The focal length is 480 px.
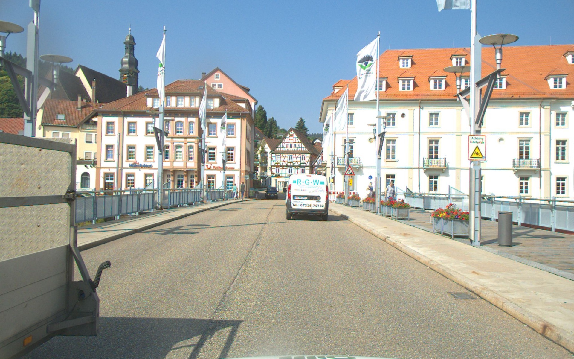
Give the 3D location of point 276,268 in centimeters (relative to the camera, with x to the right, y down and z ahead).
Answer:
(-26, 148, 815)

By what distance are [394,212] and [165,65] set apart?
42.7 ft

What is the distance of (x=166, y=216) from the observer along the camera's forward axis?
1775 centimetres

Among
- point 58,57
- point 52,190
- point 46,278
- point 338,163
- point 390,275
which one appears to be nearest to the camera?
point 46,278

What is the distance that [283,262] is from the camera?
345 inches

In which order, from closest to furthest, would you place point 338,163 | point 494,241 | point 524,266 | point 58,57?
point 524,266, point 494,241, point 58,57, point 338,163

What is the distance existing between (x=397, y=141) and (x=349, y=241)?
135ft

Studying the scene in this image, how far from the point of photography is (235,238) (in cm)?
1221

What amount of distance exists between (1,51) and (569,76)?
55.7 m

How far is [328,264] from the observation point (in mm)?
8792

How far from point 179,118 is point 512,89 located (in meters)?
39.4

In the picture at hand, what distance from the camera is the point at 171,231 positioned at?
13489mm

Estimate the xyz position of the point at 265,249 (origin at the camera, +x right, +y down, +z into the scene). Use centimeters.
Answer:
(-56, 149, 1028)

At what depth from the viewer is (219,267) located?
8095mm

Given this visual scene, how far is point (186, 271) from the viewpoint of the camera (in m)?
7.67

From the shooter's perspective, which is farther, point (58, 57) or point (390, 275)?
point (58, 57)

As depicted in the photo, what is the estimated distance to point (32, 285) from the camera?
3206 mm

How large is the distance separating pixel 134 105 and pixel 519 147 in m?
47.8

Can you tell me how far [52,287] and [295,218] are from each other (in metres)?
16.6

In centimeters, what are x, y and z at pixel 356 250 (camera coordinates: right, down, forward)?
(143, 156, 1072)

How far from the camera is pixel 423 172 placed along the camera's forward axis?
51.2 metres

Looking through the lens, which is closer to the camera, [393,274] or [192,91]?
[393,274]

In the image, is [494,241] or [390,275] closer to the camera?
[390,275]
